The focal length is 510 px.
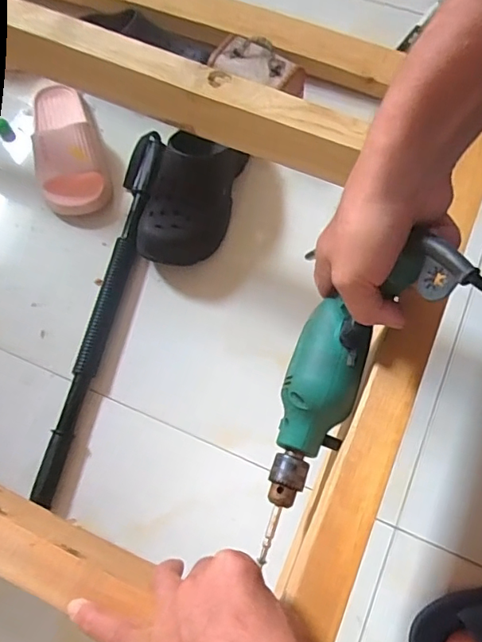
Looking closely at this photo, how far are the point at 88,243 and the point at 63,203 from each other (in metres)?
0.07

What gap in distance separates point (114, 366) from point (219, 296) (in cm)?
17.2

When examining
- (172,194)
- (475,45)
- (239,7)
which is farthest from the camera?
(239,7)

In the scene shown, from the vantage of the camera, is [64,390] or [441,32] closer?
[441,32]

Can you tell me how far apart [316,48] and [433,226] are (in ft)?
1.84

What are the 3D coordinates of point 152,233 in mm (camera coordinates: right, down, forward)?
(-115, -114, 659)

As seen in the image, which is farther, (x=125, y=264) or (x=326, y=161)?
(x=125, y=264)

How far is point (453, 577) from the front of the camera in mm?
590

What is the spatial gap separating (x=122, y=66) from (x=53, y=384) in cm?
39.6

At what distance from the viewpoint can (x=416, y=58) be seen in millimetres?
276

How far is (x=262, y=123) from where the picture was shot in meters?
0.50

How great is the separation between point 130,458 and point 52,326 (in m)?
0.21

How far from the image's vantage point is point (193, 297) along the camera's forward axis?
28.03 inches

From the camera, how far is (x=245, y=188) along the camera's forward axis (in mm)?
741

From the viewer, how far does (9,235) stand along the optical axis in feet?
2.46

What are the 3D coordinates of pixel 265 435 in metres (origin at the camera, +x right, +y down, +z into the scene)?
(0.031, 0.147, 0.653)

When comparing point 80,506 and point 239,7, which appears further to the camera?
point 239,7

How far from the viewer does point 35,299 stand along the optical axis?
28.11 inches

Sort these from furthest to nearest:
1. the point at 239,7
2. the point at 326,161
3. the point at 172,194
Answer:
the point at 239,7, the point at 172,194, the point at 326,161

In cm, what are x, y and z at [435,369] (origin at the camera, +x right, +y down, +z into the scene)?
(26.2, 6.6, 68.4)

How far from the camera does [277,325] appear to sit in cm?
70.0

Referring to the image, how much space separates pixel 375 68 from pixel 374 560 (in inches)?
27.05

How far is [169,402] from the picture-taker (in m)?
0.67
